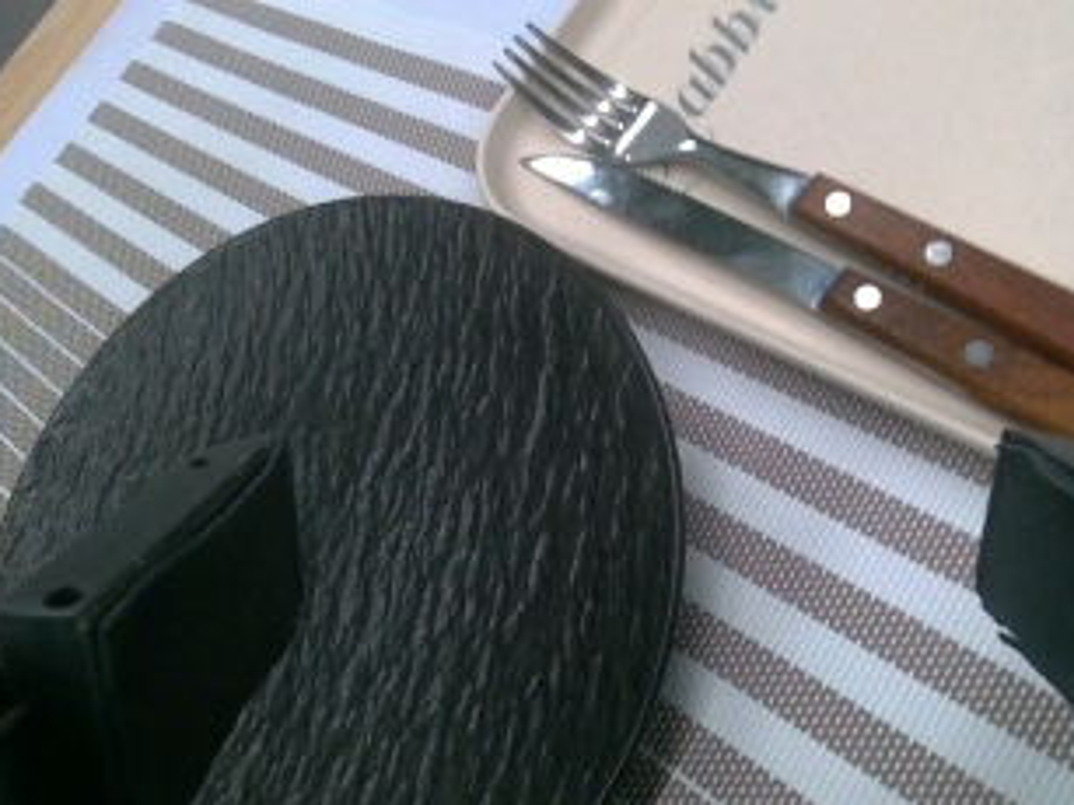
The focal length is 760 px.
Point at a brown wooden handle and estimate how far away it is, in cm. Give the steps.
Pixel: (1058, 323)
Opposite edges: (993, 326), (1020, 269)
Apparent size = sqrt((1020 - 993)**2 + (326 - 269)**2) = 63 px
Real size ~ 1.4 cm
Distance = focal length * real size / apparent size = 760 * 1.4 / 63 = 16.9 cm
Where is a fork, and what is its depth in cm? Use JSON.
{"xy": [624, 127], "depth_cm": 23.1}
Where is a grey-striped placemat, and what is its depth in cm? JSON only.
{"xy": [855, 719], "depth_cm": 16.3}
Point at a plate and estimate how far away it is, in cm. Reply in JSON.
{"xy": [386, 330], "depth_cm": 22.2}
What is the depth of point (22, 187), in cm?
32.8
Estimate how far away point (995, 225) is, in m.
0.186
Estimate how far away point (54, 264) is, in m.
0.303
